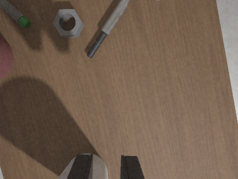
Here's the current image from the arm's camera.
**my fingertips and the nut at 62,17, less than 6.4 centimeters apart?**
no

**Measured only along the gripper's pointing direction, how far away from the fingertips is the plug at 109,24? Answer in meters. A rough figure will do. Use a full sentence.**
Counting only the direction the gripper points, the plug at 109,24 is ahead of the jaw tips by 0.09 meters.

